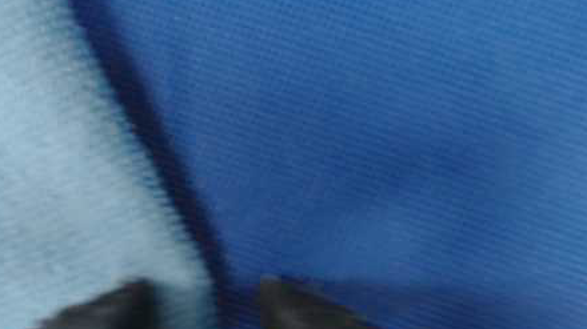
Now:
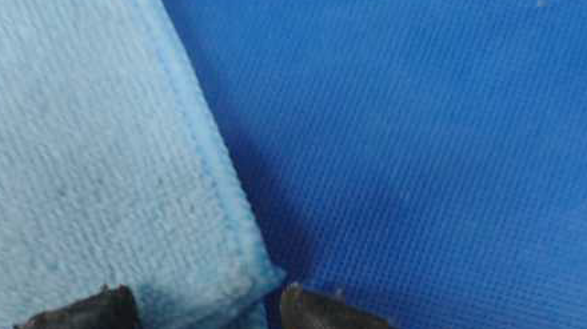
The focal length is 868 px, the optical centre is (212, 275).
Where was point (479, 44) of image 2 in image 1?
out of view
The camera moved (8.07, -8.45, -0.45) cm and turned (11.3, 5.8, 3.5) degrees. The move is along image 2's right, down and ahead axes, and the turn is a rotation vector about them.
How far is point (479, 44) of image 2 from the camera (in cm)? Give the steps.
Same point in image 1: out of view, so can't triangulate
Estimated depth ≈ 18.3 cm
